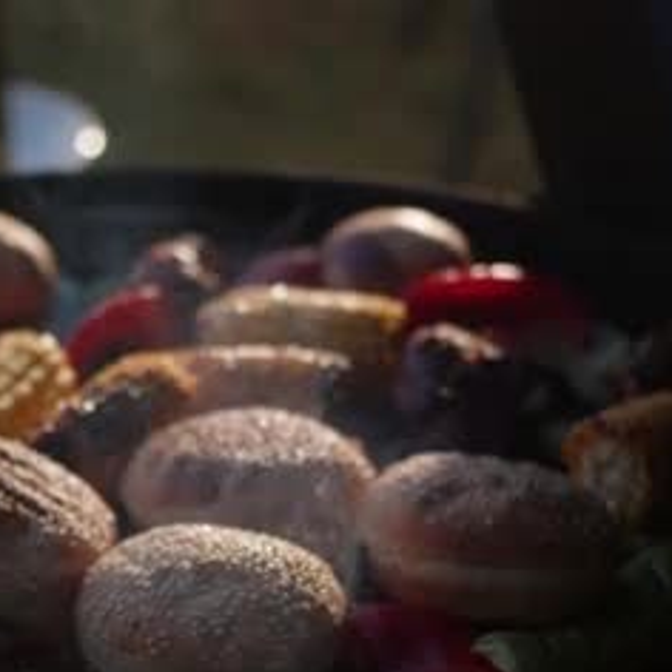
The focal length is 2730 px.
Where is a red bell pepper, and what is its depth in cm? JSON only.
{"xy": [499, 306], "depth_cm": 141.9}
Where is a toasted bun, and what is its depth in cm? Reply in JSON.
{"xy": [209, 619], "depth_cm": 113.7}
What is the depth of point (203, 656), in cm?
113.4
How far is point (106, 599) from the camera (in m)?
1.157
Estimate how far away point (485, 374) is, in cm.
134.5
